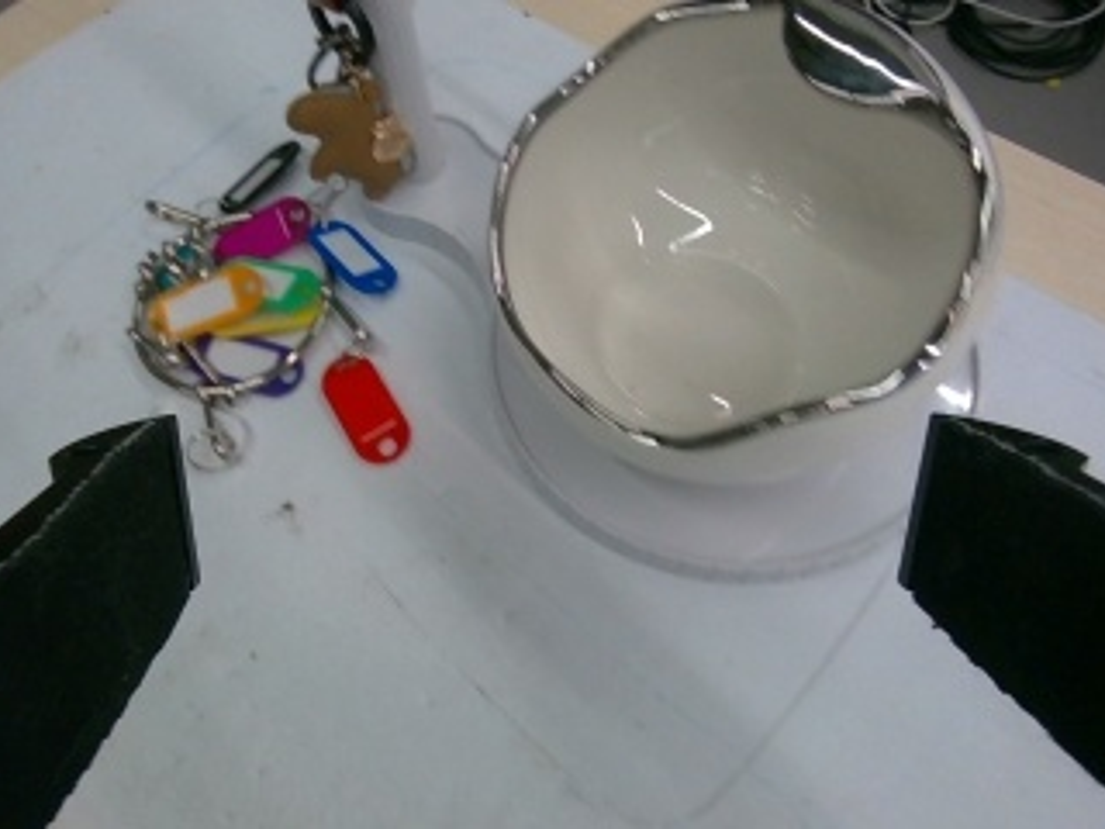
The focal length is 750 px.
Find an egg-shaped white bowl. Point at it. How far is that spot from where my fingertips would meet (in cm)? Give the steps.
Where the fingertips would meet: at (524, 457), depth ~ 11.2 cm
Egg-shaped white bowl: at (747, 219), depth ~ 25.0 cm
Forward = object depth - fingertip depth = 25.0 - 11.2 = 13.8 cm
Right of the fingertips ~ 8.5 cm
Down from the fingertips ~ -7.1 cm
Straight-line distance = sqrt(forward**2 + right**2 + down**2) = sqrt(13.8**2 + 8.5**2 + (-7.1)**2) = 17.7 cm
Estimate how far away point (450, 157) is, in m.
0.317
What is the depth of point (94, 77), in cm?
39.0
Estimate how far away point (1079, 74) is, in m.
1.110
